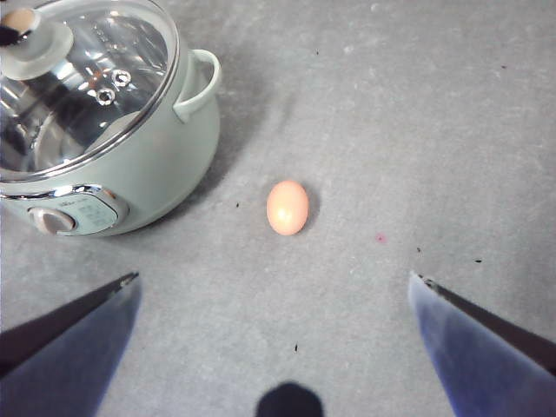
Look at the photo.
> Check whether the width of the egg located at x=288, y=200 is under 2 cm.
no
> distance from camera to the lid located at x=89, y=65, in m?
Maybe 0.436 m.
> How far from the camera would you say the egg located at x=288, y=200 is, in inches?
15.2 in.
